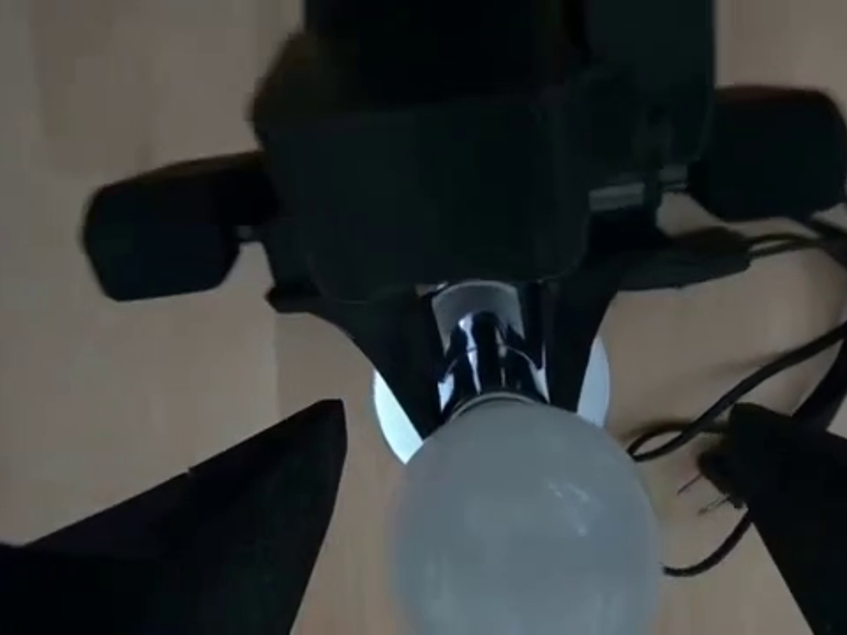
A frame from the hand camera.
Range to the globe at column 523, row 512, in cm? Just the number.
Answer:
10.2
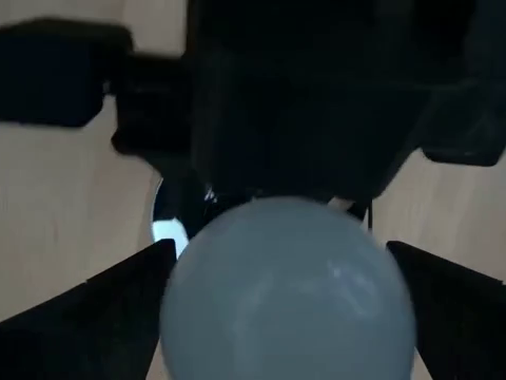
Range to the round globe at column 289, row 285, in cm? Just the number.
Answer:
7.5
